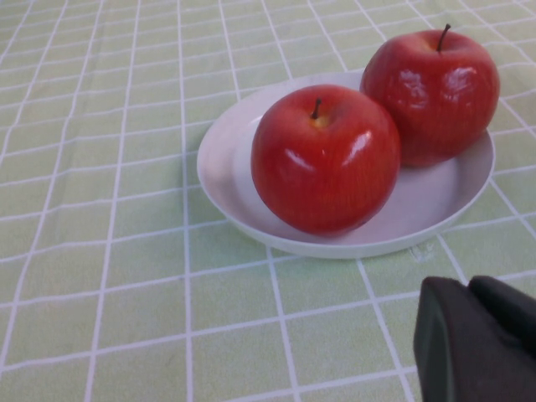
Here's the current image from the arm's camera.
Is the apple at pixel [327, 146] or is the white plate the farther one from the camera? The white plate is more distant.
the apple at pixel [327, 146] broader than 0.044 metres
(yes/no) Yes.
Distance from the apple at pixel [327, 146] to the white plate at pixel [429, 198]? Roughly 0.098 metres.
